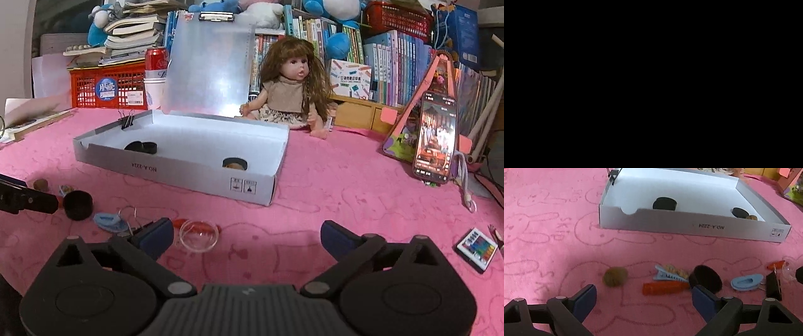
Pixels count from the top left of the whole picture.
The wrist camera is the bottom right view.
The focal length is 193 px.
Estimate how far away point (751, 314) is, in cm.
8.6
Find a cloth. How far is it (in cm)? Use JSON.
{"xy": [517, 222], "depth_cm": 24.5}
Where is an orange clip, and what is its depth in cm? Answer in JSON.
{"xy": [663, 288], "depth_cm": 17.5}
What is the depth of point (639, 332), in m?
0.144
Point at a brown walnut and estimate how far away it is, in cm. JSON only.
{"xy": [615, 276], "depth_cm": 17.3}
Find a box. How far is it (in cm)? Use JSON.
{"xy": [698, 226], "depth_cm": 24.9}
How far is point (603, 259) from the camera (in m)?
0.206
